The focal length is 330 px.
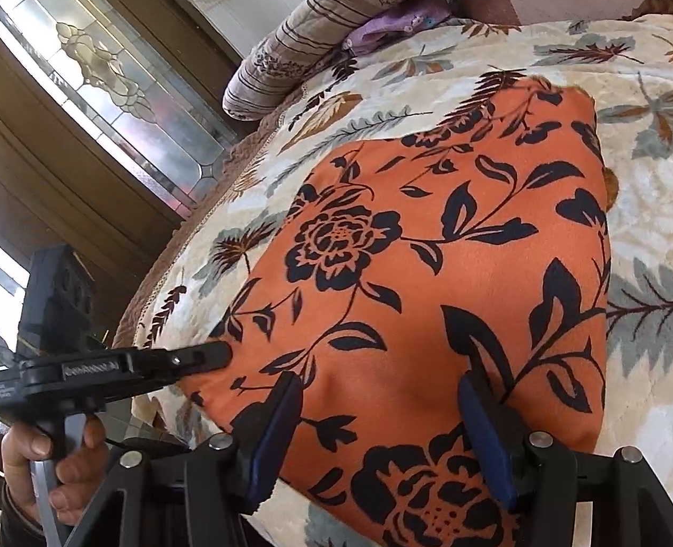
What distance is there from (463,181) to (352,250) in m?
0.074

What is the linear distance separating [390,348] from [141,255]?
0.973 metres

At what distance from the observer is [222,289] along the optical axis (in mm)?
347

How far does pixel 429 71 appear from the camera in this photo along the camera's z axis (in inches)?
15.81

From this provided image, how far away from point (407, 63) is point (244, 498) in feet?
1.890

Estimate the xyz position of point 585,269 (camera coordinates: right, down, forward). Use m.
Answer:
(0.091, -0.003, 0.095)

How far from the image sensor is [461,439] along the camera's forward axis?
9.5 cm

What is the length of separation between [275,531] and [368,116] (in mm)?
467

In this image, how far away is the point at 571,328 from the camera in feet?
0.293

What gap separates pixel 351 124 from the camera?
41.6 centimetres

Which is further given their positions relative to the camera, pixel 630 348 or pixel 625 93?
pixel 625 93

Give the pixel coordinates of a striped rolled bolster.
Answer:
(372, 1)

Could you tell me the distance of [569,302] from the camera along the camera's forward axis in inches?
3.65

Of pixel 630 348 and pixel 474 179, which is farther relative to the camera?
pixel 474 179

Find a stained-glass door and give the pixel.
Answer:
(106, 75)

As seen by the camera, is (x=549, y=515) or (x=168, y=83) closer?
(x=549, y=515)

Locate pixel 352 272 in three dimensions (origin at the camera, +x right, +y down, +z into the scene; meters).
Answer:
(0.009, -0.001, 0.174)

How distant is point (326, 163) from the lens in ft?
0.866

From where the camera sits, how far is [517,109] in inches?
6.57
